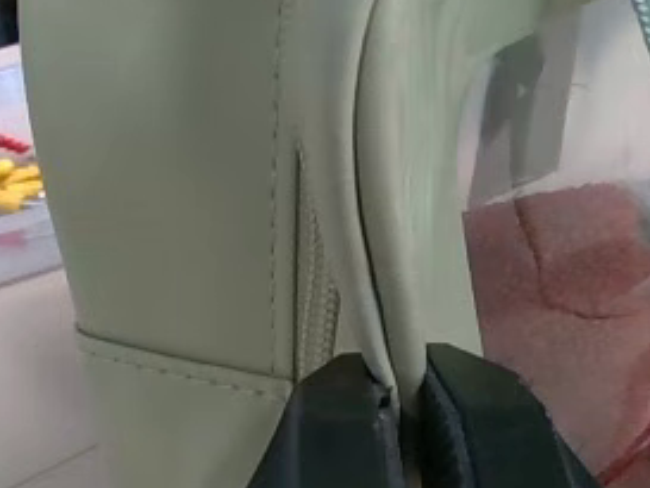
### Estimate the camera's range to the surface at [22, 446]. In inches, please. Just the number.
9.7

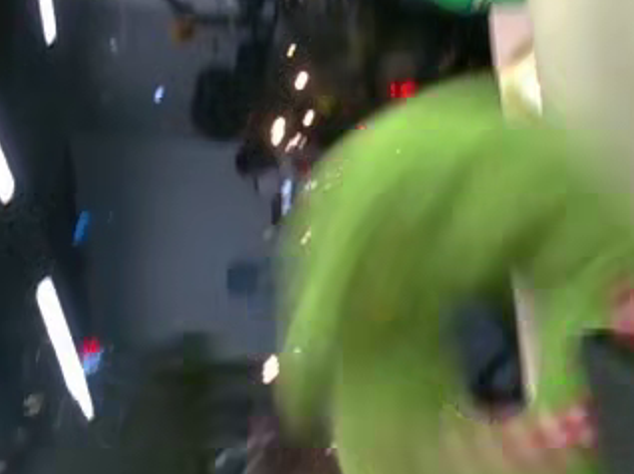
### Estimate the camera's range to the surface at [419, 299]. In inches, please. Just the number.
4.2

